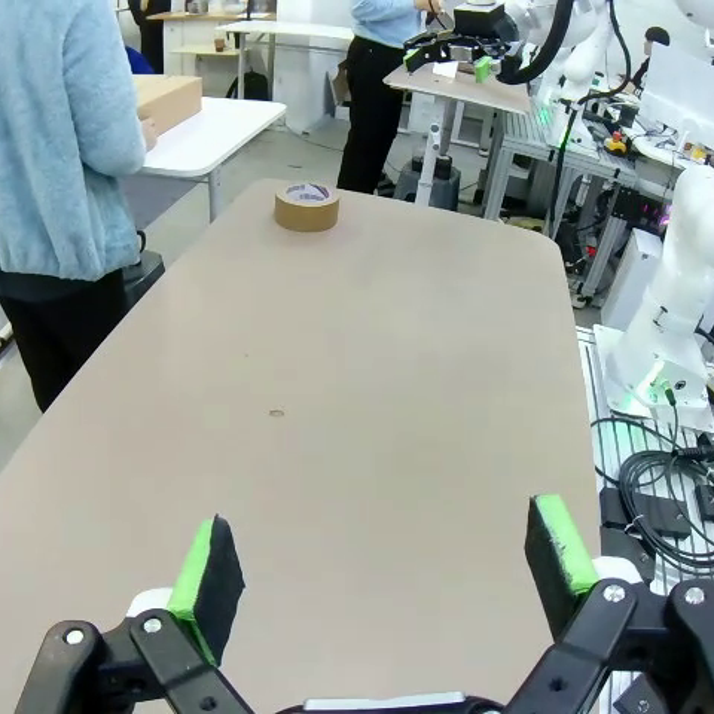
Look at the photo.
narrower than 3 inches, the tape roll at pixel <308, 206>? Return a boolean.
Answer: False
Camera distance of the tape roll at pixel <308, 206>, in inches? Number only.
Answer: 32.2
